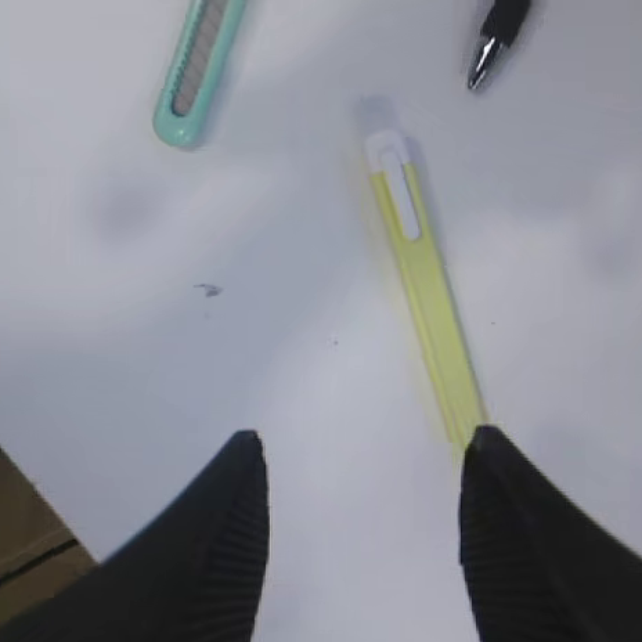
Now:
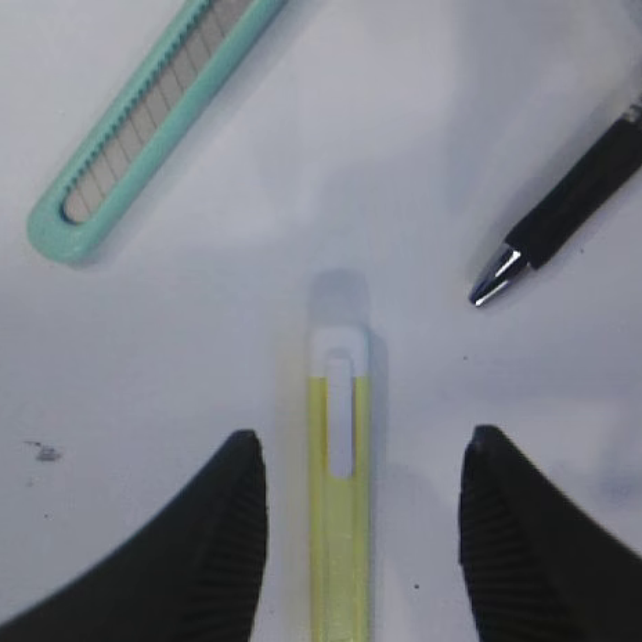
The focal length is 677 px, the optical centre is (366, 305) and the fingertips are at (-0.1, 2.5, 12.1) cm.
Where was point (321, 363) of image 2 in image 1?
[376, 160]
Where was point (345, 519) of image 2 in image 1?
[425, 269]
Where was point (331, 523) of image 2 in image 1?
[416, 274]
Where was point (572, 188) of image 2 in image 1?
out of view
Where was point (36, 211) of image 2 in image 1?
[157, 114]
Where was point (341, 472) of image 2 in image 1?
[412, 234]
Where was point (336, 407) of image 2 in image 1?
[396, 189]
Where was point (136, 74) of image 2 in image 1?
out of view
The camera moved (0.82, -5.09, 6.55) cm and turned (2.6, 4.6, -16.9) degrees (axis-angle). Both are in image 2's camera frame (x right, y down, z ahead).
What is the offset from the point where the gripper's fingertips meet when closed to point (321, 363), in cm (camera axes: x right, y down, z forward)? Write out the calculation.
In image 1: (376, 160)
Lens distortion: small
With the camera's turn undone = (376, 160) rotated by (-2.6, -4.6, 16.9) degrees = (359, 193)
Parallax in y = 193 - 363 = -170 px
Pixels from centre = 193 - 305 = -112 px
Depth = (focal length · move down - pixels from centre · move ahead) / parallax = (677 · (-5.09) - (-112) · 6.55) / (-170) = (-3445.93 - (-733.6)) / (-170) = -2712.33 / (-170) = 16.0 cm
Right of the camera = (x - centre x) · depth / focal length = (321 - 366) · 16.0 / 677 = -1.1 cm
Down from the camera = (y - centre y) · depth / focal length = (363 - 305) · 16.0 / 677 = 1.4 cm
Offset = (right, down, depth) - fingertips = (-1.1, 1.4, 16.0) - (-0.1, 2.5, 12.1) = (-1.0, -1.1, 3.9) cm
Would closing now pinch that exact spot? no
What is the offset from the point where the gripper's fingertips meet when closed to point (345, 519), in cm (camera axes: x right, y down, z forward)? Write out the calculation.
In image 1: (425, 269)
Lens distortion: small
With the camera's turn undone = (425, 269) rotated by (-2.6, -4.6, 16.9) degrees = (375, 310)
Parallax in y = 310 - 519 = -209 px
Pixels from centre = 310 - 305 = 5 px
Depth = (focal length · move down - pixels from centre · move ahead) / parallax = (677 · (-5.09) - 5 · 6.55) / (-209) = (-3445.93 - 32.75) / (-209) = -3478.68 / (-209) = 16.6 cm
Right of the camera = (x - centre x) · depth / focal length = (345 - 366) · 16.6 / 677 = -0.5 cm
Down from the camera = (y - centre y) · depth / focal length = (519 - 305) · 16.6 / 677 = 5.2 cm
Offset = (right, down, depth) - fingertips = (-0.5, 5.2, 16.6) - (-0.1, 2.5, 12.1) = (-0.4, 2.7, 4.5) cm
Would closing now pinch that exact spot? no
